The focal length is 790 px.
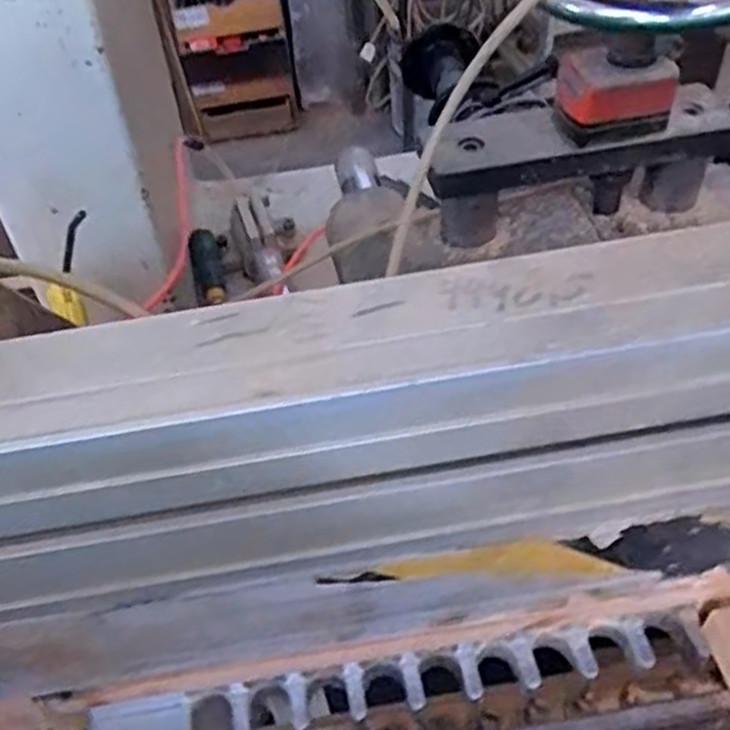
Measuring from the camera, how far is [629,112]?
0.502 m

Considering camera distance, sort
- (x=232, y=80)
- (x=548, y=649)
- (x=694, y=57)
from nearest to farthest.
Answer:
(x=548, y=649)
(x=694, y=57)
(x=232, y=80)

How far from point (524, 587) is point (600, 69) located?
0.319 meters

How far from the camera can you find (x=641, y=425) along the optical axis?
0.273m

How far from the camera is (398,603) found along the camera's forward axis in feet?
1.127

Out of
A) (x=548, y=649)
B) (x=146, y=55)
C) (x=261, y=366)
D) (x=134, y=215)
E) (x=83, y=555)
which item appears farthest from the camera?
(x=146, y=55)

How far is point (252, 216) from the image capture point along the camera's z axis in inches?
33.68

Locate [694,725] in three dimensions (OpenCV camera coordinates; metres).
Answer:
(0.171, 0.188, 0.431)

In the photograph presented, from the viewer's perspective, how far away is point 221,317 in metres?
0.258

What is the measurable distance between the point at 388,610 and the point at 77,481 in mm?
158

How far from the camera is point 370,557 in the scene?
1.011ft

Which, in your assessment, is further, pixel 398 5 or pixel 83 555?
pixel 398 5

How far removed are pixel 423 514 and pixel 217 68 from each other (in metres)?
2.530

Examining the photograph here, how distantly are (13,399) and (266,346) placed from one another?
0.264 ft

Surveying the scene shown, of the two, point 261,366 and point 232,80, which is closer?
point 261,366

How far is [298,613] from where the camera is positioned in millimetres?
337

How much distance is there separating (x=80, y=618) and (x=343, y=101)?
2725mm

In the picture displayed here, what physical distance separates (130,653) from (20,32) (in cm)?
38.5

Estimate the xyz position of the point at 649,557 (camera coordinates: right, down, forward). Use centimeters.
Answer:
(12.1, 8.2, 34.9)

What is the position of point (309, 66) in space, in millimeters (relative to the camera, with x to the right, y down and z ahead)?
(-189, -1018, 2653)

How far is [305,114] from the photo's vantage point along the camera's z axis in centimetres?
284.0

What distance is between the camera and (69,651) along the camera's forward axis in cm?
32.8
